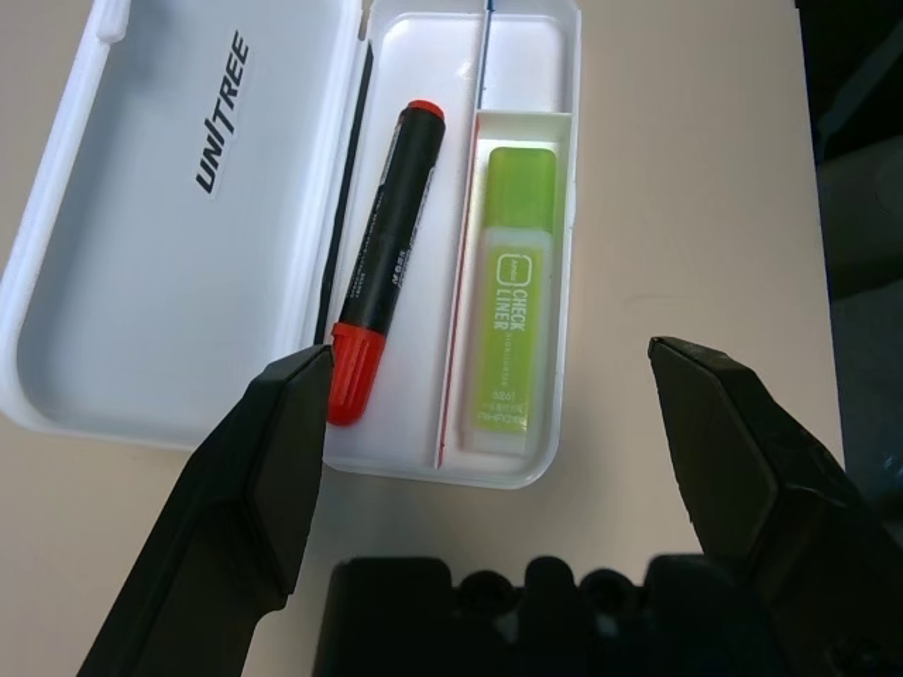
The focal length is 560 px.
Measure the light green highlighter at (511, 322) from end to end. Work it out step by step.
Physical span ≈ 11.2 cm
Edge pixels: (501, 451), (526, 148)
Span in the image = √((526 − 501)² + (451 − 148)²) = 304 px
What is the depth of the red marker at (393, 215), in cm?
20.3
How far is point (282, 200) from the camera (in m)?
0.187
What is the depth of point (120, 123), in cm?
12.2
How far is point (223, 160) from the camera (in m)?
0.157
